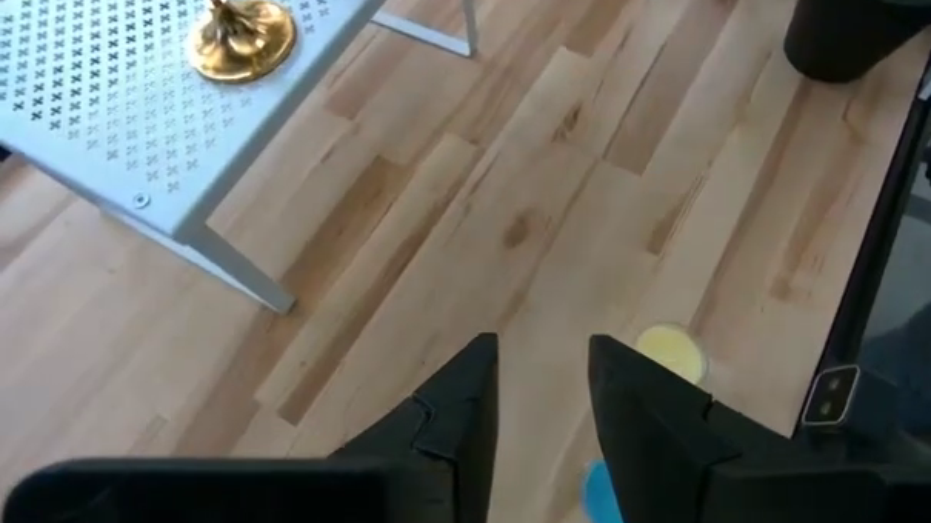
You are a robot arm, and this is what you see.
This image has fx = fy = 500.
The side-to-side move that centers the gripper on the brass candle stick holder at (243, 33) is 16.2 centimeters to the left.
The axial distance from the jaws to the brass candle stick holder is 23.0 centimeters.
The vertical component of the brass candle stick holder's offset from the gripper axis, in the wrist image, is 9.0 centimeters up.
